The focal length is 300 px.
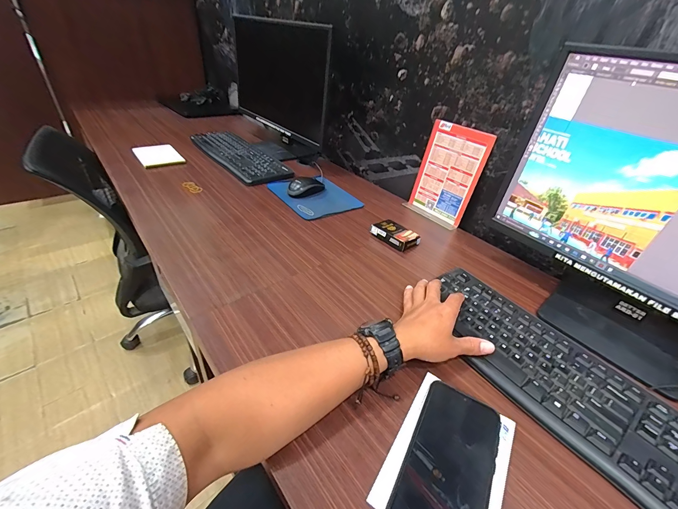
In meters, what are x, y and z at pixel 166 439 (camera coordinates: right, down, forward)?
(-0.139, 0.148, 0.242)

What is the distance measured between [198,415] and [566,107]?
1.998ft

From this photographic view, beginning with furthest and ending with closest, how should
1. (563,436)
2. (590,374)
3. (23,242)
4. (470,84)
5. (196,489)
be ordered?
(23,242), (470,84), (590,374), (563,436), (196,489)

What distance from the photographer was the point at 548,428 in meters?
0.35

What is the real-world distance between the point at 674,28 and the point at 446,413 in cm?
59.6

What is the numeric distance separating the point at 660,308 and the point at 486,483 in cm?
36.4

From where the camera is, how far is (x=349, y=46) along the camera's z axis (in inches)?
33.80

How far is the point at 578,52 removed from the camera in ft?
1.36

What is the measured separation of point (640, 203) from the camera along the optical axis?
1.344 ft

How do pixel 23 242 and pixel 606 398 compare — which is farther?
pixel 23 242

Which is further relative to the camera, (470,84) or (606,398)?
(470,84)

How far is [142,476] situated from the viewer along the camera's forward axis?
215mm

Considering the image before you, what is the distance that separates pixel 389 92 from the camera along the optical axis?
79.5cm

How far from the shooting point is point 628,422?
344 millimetres

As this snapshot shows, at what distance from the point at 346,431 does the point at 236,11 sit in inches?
62.89

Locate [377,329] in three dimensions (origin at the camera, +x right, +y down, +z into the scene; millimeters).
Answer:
(44, 87, 350)

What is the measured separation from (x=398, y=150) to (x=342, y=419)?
697mm

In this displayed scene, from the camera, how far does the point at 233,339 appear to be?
1.341 ft

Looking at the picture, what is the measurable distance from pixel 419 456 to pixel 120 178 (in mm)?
853

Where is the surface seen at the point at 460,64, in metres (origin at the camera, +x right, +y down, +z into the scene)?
(0.257, -0.402, 0.637)

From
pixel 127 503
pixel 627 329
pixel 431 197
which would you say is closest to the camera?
pixel 127 503

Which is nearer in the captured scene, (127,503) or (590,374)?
(127,503)

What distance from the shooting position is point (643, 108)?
0.39 m
